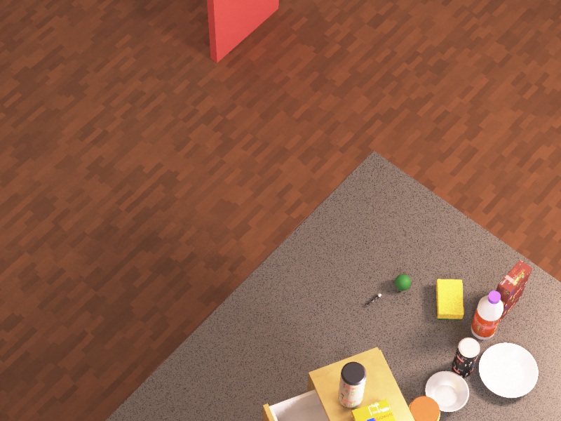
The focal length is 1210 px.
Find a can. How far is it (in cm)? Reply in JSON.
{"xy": [351, 384], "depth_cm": 248.6}
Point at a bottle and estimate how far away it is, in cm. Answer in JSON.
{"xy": [487, 316], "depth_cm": 297.9}
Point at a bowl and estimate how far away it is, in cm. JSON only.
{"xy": [447, 391], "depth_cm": 301.4}
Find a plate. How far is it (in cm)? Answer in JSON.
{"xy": [508, 370], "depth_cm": 304.4}
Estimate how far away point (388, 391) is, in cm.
261.9
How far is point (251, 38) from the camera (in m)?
4.410
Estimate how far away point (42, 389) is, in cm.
370.5
